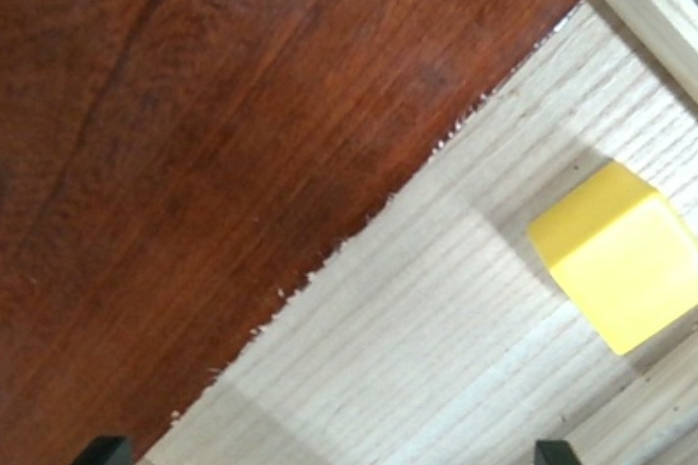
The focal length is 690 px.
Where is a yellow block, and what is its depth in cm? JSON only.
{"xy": [614, 243], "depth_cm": 25.1}
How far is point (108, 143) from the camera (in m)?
0.212
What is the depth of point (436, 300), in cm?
31.5
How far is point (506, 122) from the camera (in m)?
0.292
